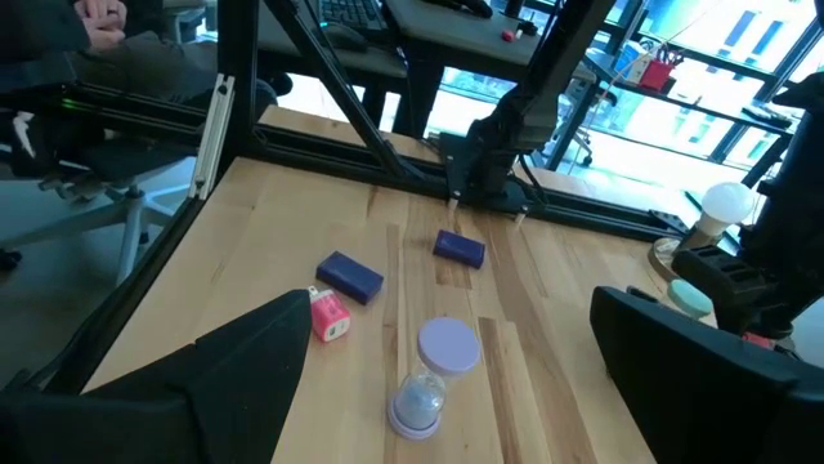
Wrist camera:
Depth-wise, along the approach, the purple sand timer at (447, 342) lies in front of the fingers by 0.146 metres.
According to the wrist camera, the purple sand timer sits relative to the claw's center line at 0.117 metres down.
